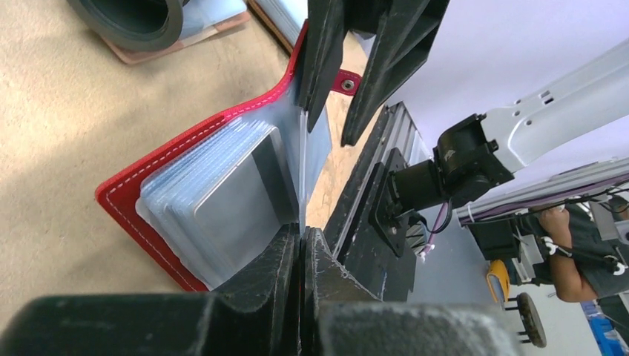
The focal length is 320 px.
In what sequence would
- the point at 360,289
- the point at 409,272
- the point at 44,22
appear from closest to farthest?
the point at 360,289
the point at 44,22
the point at 409,272

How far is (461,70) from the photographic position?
0.617 meters

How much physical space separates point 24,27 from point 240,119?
0.393 feet

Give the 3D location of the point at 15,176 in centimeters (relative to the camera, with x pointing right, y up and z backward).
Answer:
(-12.8, 0.1, -13.4)

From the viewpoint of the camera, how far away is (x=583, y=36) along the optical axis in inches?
20.70

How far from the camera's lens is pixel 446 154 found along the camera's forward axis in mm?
390

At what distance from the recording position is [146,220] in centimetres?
12.3

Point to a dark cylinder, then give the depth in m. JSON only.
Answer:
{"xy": [133, 15], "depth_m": 0.171}

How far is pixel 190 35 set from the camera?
240mm

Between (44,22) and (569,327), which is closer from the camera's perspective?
(44,22)

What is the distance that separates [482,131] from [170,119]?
0.327 m

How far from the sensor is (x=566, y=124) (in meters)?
0.315

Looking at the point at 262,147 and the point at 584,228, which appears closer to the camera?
the point at 262,147

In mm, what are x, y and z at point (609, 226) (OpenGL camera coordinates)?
(634, -103, -691)

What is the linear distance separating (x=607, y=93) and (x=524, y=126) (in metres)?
0.068

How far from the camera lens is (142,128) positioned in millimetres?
188

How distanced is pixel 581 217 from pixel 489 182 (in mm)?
992

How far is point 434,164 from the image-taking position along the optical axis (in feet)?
1.392
